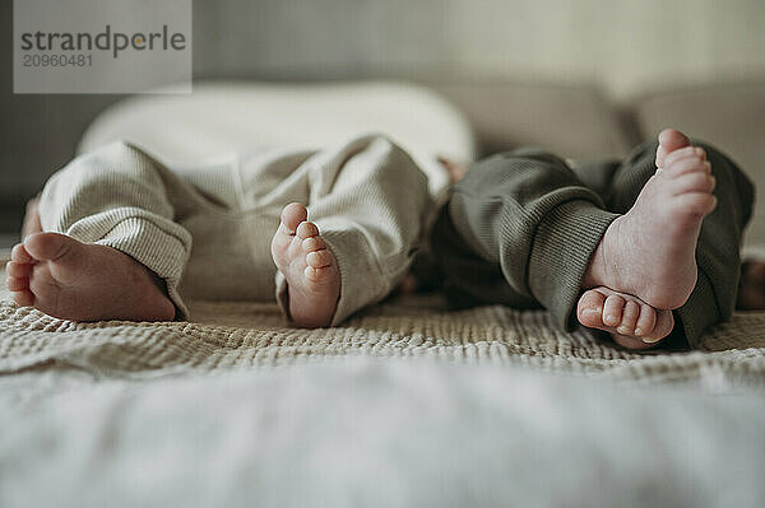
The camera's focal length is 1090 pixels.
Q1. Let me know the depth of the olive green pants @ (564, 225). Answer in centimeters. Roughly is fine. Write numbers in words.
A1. Fifty-four centimetres

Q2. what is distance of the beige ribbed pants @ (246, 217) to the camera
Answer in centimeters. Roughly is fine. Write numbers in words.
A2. Sixty-four centimetres

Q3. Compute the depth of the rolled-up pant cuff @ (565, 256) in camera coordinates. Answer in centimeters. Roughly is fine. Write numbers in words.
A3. Fifty-three centimetres

